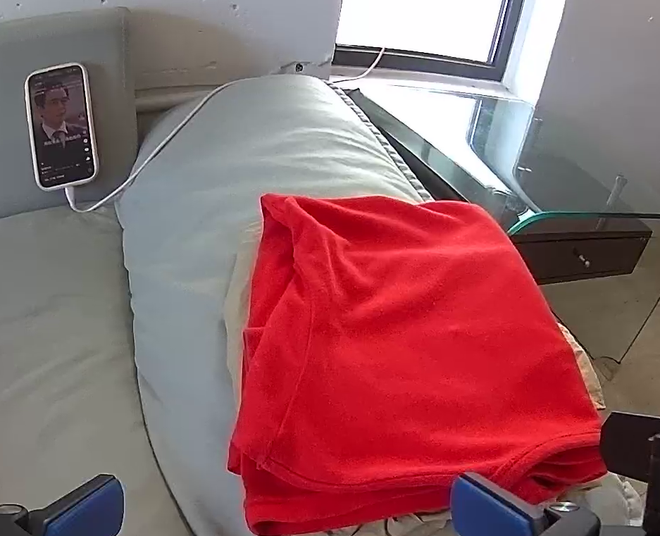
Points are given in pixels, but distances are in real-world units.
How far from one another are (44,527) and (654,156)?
5.675ft

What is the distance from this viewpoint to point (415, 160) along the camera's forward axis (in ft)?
2.73

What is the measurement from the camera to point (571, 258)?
0.77m

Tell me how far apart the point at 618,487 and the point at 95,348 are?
0.43 metres

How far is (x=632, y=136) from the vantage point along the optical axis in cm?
128.6

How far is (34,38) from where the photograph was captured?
22.01 inches

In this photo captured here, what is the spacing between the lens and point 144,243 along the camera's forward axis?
0.52 metres

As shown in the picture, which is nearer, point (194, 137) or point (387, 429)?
point (387, 429)

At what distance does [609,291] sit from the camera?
993mm

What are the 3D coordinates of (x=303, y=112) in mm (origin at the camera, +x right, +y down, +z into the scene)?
(-30, -196, 635)

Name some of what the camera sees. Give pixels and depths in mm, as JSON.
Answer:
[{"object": "phone", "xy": [60, 126], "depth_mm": 584}, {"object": "folded red shirt", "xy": [398, 344], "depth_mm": 306}]

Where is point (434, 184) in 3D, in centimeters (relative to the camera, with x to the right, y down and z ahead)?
(16.0, -13.0, 78.7)

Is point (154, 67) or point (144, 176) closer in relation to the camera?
point (144, 176)

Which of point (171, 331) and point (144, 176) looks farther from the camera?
point (144, 176)

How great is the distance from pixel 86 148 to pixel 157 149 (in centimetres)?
9.1

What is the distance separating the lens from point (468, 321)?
0.32m

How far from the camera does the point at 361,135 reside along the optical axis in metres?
0.61

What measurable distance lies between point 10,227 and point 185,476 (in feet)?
1.40
